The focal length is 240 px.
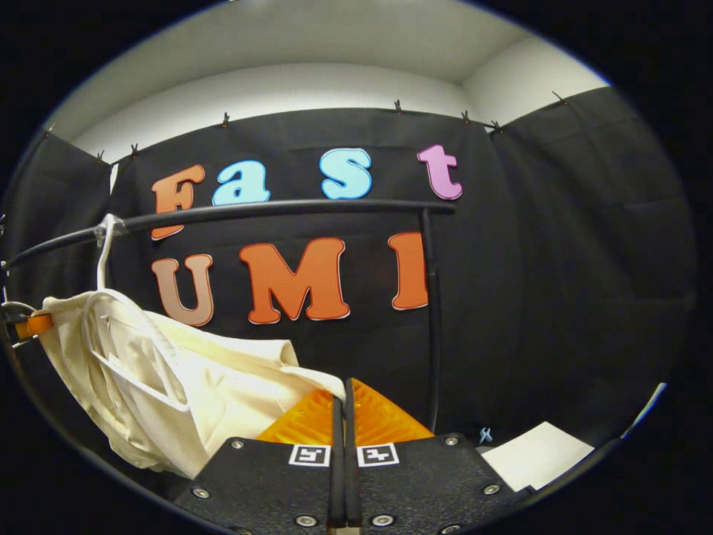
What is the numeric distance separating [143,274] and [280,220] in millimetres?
669

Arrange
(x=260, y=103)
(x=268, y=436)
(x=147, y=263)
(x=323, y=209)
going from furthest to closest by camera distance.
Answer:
(x=260, y=103) → (x=147, y=263) → (x=323, y=209) → (x=268, y=436)

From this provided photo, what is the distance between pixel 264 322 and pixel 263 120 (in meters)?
1.013

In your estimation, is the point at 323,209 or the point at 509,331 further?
the point at 509,331

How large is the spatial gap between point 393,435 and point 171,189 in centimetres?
117.1

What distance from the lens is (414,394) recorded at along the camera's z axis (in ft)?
2.634

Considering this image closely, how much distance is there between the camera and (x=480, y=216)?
91.2cm

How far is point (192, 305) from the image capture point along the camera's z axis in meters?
0.751

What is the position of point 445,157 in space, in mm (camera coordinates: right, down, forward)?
(413, -567, 926)

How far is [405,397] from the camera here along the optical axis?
799 millimetres

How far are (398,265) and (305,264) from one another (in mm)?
326

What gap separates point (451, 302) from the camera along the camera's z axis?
865mm

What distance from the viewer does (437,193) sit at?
2.961ft

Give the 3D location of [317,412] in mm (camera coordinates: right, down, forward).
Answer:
(-18, 82, 97)

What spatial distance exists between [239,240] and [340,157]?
1.784ft

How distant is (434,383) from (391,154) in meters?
0.948

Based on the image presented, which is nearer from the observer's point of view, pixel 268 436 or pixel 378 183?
pixel 268 436

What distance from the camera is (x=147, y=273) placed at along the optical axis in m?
0.704

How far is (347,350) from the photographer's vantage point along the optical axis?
2.598ft

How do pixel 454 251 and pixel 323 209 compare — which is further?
pixel 454 251

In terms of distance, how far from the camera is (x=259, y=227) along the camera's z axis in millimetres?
797

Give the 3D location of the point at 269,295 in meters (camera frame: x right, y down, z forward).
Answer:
(-0.303, 0.110, 0.783)

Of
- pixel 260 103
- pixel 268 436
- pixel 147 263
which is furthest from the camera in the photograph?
pixel 260 103
